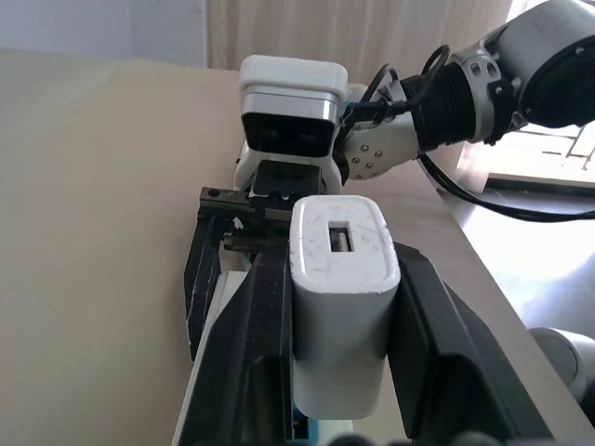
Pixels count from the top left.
est. distance the spot at column 126, row 281 to the spot at column 436, row 125 (mm) ... 235
the spot at column 562, row 84 depth from viewpoint (mm) ... 227
the spot at column 168, row 259 observed depth (mm) ... 248
farther from viewpoint the spot at column 566, row 351 vs the spot at column 267, row 304 ... spot at column 566, row 351
farther-by the spot at column 126, row 281 vs the spot at column 416, row 286 (mm) ... 156
